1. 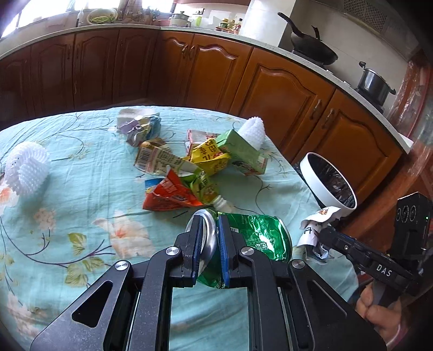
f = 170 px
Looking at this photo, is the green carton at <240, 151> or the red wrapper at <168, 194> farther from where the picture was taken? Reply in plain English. Of the green carton at <240, 151> and the red wrapper at <168, 194>, the one farther from the camera is the green carton.
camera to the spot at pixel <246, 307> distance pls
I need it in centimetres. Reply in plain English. Seen from the camera, the spot at pixel <246, 307> lies at a depth of 13.7 cm.
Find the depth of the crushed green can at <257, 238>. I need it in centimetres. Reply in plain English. The depth of the crushed green can at <257, 238> is 11.8 cm.
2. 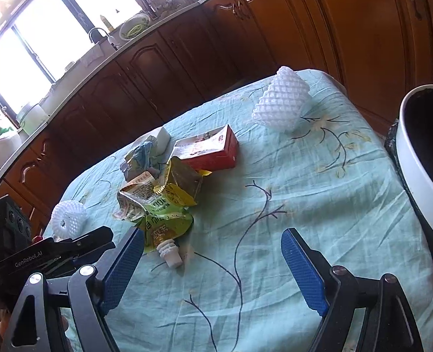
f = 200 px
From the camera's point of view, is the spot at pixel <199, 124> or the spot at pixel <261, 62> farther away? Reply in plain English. Measured from the camera, the farther of the spot at pixel <261, 62> and the spot at pixel <199, 124> is the spot at pixel <261, 62>.
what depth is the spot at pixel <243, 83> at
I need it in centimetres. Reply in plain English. The estimated depth of the spot at pixel <243, 83> from the camera is 147.6 cm.
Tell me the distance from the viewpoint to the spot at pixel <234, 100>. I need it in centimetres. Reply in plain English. Measured from the camera, the spot at pixel <234, 100> is 35.2 cm away.
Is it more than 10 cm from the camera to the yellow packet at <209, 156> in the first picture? Yep
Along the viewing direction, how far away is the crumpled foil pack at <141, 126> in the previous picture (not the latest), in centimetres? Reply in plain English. The camera sees the crumpled foil pack at <141, 126> in the previous picture (not the latest) at a depth of 24.5 cm.
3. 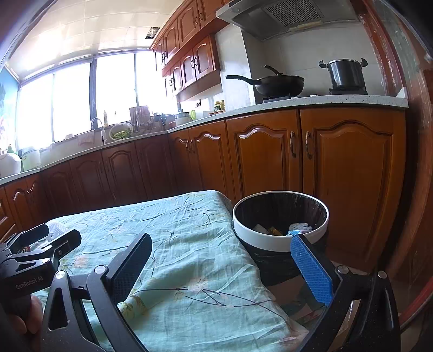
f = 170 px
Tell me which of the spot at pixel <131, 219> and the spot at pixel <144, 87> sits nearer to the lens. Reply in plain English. Comparing how far the spot at pixel <131, 219> and the spot at pixel <144, 87> are from the camera, the nearer is the spot at pixel <131, 219>.
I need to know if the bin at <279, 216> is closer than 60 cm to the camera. Yep
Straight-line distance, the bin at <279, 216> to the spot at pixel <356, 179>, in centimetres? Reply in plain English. Measured in 3D, the distance from the bin at <279, 216> to the spot at pixel <356, 179> is 37.4 cm.
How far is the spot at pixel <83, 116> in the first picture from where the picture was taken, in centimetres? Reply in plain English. The camera sees the spot at pixel <83, 116> in the first picture at a depth of 28.8 cm.
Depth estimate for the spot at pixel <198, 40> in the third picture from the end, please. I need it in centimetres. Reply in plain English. Relative to the camera, the spot at pixel <198, 40> in the third picture from the end sits at a depth of 81.7 cm.
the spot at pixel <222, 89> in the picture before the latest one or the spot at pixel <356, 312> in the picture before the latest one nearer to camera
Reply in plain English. Between the spot at pixel <222, 89> in the picture before the latest one and the spot at pixel <356, 312> in the picture before the latest one, the one that comes first in depth is the spot at pixel <356, 312> in the picture before the latest one.
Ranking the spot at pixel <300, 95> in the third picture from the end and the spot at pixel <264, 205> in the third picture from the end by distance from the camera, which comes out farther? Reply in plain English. Out of the spot at pixel <300, 95> in the third picture from the end and the spot at pixel <264, 205> in the third picture from the end, the one further from the camera is the spot at pixel <300, 95> in the third picture from the end.
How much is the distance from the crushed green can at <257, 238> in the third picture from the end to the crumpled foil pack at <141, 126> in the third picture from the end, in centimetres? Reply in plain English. A string stretched from the crushed green can at <257, 238> in the third picture from the end to the crumpled foil pack at <141, 126> in the third picture from the end would measure 23.1 cm.
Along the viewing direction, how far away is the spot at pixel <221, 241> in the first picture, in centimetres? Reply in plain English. The z-distance from the camera to the spot at pixel <221, 241> in the first picture is 9.4 cm.
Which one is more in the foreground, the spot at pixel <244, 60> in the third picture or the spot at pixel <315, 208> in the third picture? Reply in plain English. From the camera's viewpoint, the closer of the spot at pixel <244, 60> in the third picture and the spot at pixel <315, 208> in the third picture is the spot at pixel <315, 208> in the third picture.
